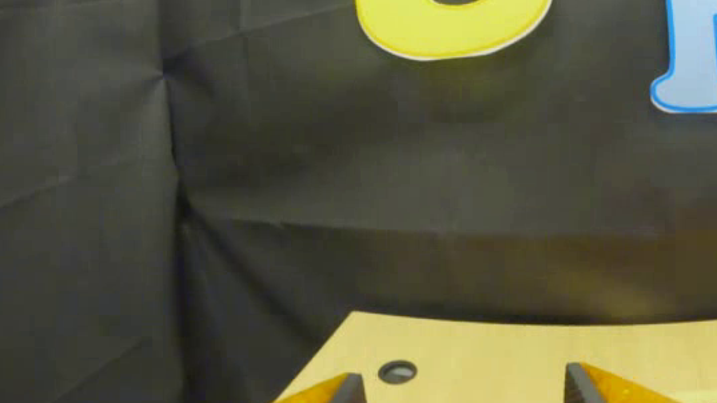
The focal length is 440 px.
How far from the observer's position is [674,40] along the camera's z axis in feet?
1.442

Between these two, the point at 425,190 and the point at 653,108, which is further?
the point at 425,190

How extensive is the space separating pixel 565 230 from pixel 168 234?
2.979ft

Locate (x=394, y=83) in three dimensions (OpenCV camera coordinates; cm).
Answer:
(5.4, -22.3, 68.4)

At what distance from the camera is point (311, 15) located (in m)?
0.742

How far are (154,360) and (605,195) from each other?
3.469 feet

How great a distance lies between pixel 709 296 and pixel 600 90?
17.16 inches

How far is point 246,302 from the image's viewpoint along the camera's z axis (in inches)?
39.08

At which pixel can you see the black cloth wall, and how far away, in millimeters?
(409, 203), 719 millimeters

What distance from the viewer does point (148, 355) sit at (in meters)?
0.893

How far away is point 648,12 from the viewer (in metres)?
0.461

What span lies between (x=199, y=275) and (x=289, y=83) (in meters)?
0.608

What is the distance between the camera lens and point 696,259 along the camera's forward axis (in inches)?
19.88

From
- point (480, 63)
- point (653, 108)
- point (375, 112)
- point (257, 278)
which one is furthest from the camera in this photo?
point (257, 278)

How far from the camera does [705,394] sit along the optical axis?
1.227 feet

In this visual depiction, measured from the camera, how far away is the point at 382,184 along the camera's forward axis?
73.7cm

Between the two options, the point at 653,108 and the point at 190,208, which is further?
the point at 190,208

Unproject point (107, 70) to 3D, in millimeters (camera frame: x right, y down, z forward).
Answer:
(-634, -338, 863)
